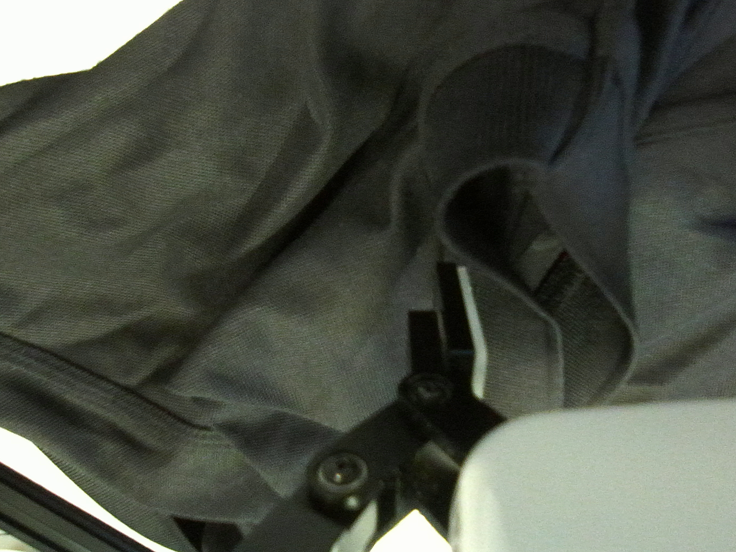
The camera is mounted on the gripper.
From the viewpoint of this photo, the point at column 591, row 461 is 6.8 cm away.
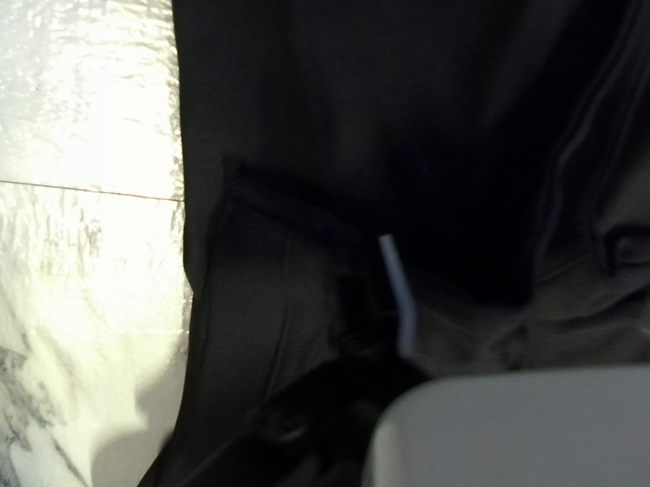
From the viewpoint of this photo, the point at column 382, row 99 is 16.9 cm away.
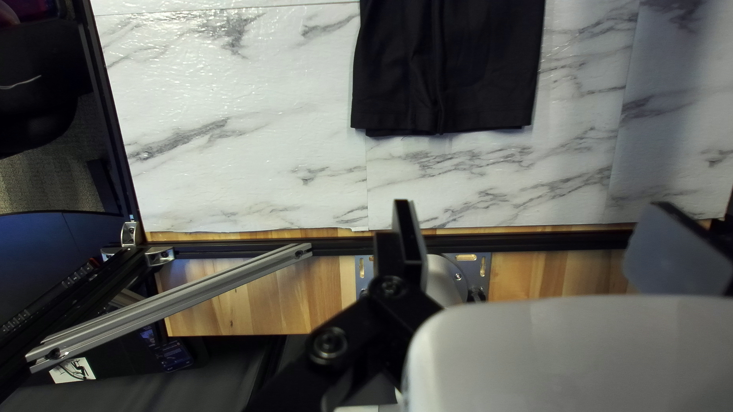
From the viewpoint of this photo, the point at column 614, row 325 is 7.4 cm away.
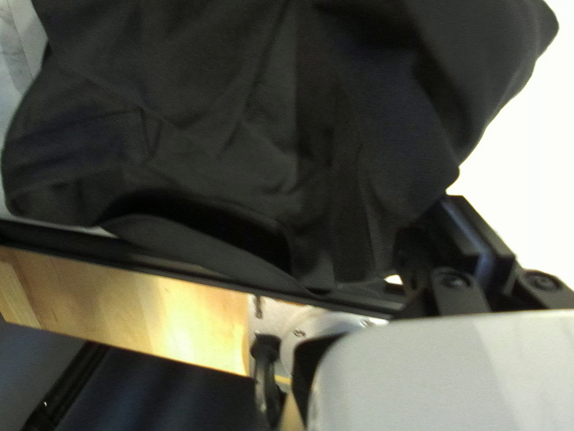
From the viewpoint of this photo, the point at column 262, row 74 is 21.5 cm away.
